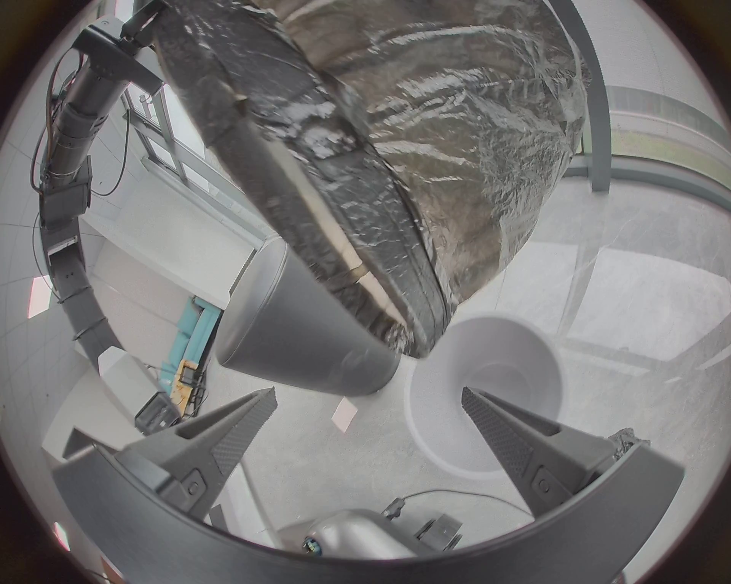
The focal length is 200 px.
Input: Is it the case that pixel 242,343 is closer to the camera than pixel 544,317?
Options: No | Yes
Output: Yes
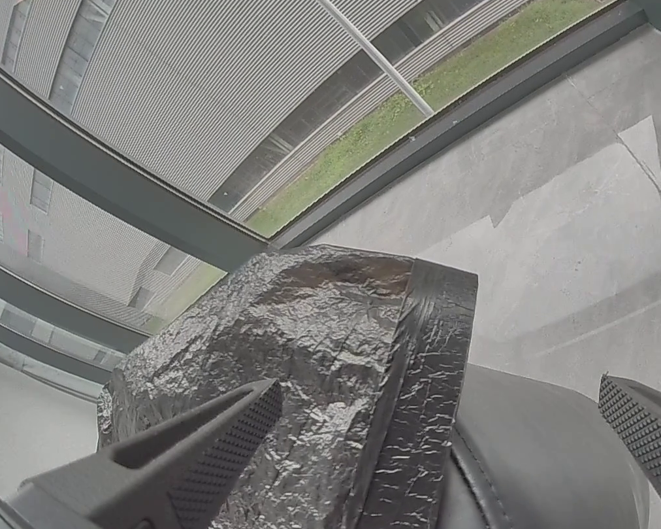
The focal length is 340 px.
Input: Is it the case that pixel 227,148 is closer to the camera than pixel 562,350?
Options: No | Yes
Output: No
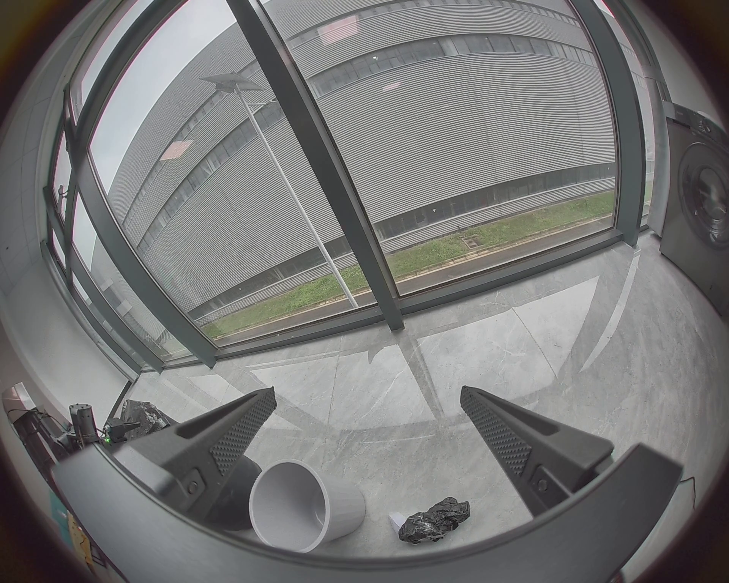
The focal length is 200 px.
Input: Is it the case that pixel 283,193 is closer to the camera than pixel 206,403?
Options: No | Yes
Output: Yes
